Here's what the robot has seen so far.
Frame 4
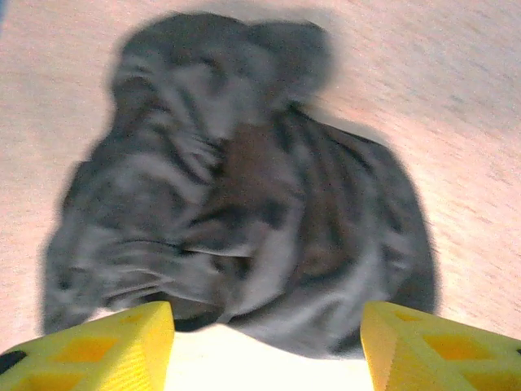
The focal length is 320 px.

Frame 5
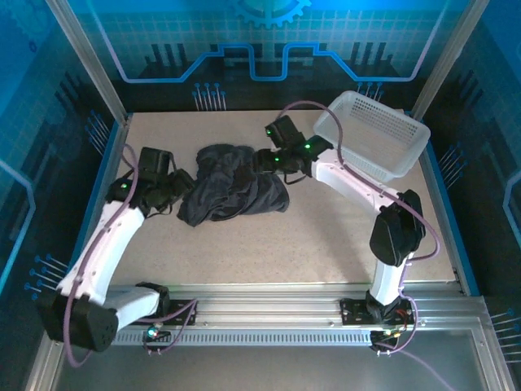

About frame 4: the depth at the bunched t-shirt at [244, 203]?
approximately 250 mm
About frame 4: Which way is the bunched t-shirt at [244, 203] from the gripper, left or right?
left
